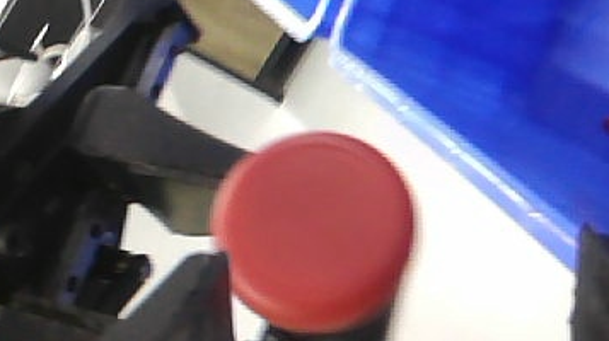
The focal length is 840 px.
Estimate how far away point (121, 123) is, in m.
0.222
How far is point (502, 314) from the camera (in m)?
0.631
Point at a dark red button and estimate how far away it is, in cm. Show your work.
Position in the image: (313, 213)
Edges: (283, 142), (353, 327)
Apparent size = √((353 − 283)² + (327 − 142)²) = 198 px
Actual size ≈ 3.7 cm
Depth = focal length × actual size ÷ apparent size = 840 × 3.7 ÷ 198 = 15.7 cm
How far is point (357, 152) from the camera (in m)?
0.161
